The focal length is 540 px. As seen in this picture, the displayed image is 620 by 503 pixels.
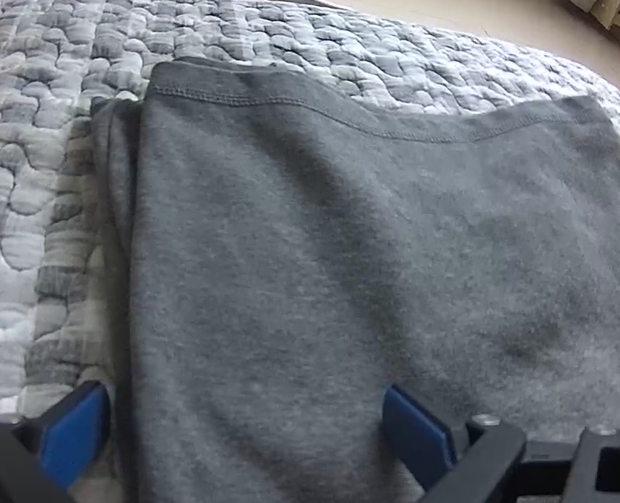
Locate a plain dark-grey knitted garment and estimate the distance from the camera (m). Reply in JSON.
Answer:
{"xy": [393, 277], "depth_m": 0.192}

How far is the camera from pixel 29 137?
211 millimetres

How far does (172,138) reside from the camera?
205mm

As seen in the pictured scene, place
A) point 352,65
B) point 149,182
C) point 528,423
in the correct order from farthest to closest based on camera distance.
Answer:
point 352,65, point 149,182, point 528,423

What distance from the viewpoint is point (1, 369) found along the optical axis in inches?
5.80

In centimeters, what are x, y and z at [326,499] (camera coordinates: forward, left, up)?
(13.9, -0.6, -6.8)

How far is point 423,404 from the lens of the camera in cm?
12.7

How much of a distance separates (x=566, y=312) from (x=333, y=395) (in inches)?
4.19

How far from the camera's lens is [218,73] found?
0.231 meters

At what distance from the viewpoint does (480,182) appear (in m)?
0.244

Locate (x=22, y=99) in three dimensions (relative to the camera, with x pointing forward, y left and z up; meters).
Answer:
(0.226, 0.136, 0.075)

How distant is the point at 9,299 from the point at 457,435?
0.483 ft

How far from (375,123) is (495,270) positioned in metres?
0.096

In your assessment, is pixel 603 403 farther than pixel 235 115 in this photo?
No

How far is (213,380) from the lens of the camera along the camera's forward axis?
0.506 feet

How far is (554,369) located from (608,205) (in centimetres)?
11.7

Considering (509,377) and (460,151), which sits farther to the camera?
(460,151)

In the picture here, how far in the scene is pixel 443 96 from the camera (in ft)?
1.045
